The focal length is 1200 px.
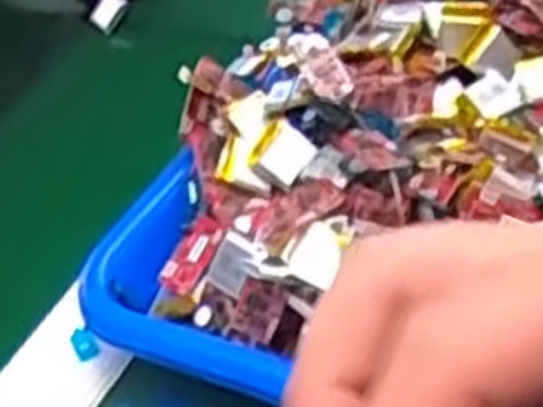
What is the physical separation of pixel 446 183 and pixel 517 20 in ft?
0.278

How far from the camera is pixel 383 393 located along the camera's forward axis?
0.676 ft

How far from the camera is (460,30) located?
43.4cm

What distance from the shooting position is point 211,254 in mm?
437

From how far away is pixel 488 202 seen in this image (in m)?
0.378

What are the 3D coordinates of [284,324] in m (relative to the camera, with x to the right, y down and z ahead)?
(0.005, 0.040, 0.400)

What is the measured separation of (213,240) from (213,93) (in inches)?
2.31

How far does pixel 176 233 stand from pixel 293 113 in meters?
0.062

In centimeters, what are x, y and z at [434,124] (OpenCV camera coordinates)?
(5.8, -2.8, 42.3)

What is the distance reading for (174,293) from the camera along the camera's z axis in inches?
17.01

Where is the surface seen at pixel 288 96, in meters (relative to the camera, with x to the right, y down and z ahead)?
(0.006, -0.040, 0.449)

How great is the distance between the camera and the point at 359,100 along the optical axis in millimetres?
431

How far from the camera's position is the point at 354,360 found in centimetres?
23.2

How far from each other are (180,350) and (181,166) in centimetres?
8.7

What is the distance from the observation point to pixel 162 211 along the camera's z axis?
0.441 metres

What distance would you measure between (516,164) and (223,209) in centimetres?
10.9

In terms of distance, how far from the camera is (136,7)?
0.633m

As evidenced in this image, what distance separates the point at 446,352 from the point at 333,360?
3.1 centimetres
